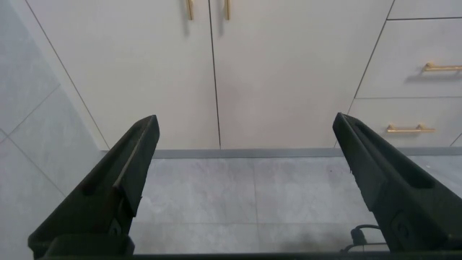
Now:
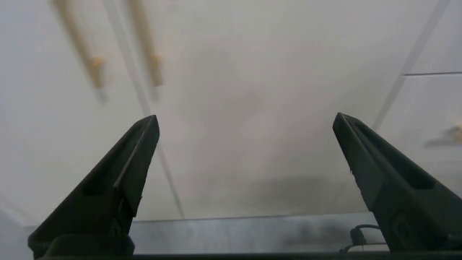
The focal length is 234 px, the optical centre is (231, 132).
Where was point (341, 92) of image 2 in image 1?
[341, 32]
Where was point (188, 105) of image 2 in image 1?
[245, 38]
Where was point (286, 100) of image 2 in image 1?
[307, 37]
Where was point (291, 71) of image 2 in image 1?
[311, 15]
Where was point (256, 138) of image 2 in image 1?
[285, 68]
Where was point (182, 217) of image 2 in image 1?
[220, 147]
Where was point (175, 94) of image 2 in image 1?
[238, 30]
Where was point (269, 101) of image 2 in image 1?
[296, 37]
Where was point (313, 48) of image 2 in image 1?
[325, 0]
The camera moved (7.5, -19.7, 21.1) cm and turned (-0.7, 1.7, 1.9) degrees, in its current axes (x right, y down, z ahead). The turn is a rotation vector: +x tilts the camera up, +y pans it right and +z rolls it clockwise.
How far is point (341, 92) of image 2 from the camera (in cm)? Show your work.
Same point in image 1: (341, 32)
Lens distortion: small
Corrected for the turn = (341, 32) rotated by (0.7, -1.7, -1.9) degrees = (330, 26)
Disparity in y = 26 − 92 = -66 px
Pixels from centre = 26 − 132 = -106 px
Depth = (focal length × move down − pixels from centre × move ahead) ÷ disparity = (234 × (-19.7) − (-106) × 21.1) ÷ (-66) = (-4609.8 − (-2236.6)) ÷ (-66) = -2373.2 ÷ (-66) = 36.0 cm
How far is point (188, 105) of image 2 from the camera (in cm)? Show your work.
Same point in image 1: (245, 38)
Lens distortion: small
Corrected for the turn = (245, 38) rotated by (0.7, -1.7, -1.9) degrees = (235, 34)
Disparity in y = 34 − 105 = -71 px
Pixels from centre = 34 − 132 = -98 px
Depth = (focal length × move down − pixels from centre × move ahead) ÷ disparity = (234 × (-19.7) − (-98) × 21.1) ÷ (-71) = (-4609.8 − (-2067.8)) ÷ (-71) = -2542 ÷ (-71) = 35.8 cm
